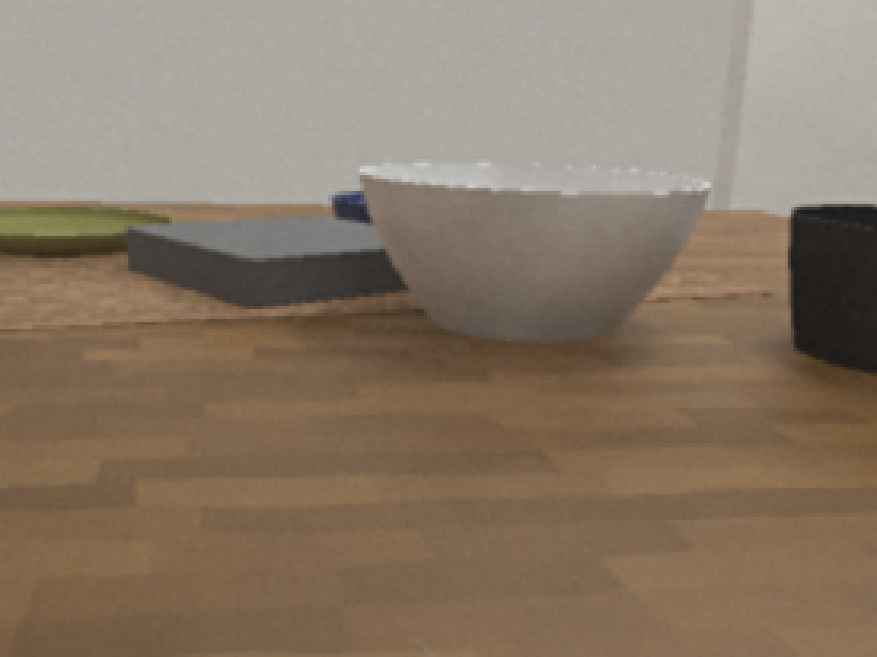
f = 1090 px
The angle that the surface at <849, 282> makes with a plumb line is 7 deg.
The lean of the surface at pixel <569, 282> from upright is 31 deg.
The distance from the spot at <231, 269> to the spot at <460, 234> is 15.6 cm.
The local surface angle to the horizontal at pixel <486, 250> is 65 deg.
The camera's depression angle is 12 deg.
